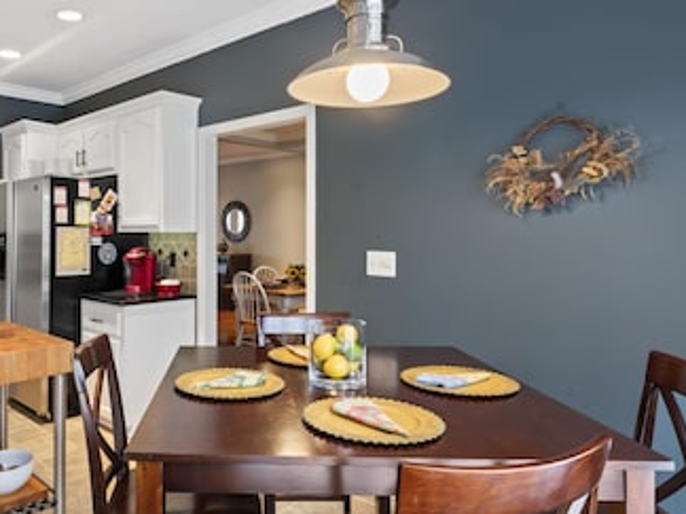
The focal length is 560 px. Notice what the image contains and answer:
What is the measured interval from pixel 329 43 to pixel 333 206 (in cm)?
93

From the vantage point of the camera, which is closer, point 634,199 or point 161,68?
point 634,199

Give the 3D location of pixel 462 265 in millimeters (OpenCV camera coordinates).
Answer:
(517, 29, 2828)

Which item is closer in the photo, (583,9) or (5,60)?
(583,9)

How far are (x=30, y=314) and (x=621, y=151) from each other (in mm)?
3750

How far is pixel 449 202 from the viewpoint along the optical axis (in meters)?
2.84

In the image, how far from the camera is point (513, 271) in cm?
271

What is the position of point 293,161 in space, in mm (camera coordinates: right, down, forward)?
(-813, -1466, 8506)

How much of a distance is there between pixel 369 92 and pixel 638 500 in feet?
4.22

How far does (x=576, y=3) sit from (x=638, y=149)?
25.5 inches

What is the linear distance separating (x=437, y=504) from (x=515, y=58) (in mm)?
2176

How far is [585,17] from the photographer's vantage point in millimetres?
2493

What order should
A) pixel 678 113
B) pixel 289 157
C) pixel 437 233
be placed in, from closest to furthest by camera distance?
pixel 678 113, pixel 437 233, pixel 289 157

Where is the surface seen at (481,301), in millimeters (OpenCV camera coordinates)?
(589, 192, 2789)

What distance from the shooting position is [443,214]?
2.86 meters

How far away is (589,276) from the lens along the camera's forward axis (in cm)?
255

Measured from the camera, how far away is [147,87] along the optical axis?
4.18 meters

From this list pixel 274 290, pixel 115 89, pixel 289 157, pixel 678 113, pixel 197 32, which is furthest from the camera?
pixel 289 157

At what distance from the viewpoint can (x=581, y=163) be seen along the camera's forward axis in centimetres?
250

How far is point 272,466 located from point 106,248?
3260 mm

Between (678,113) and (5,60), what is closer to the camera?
(678,113)

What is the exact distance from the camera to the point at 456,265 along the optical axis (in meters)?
2.85

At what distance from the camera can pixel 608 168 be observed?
2.43 meters
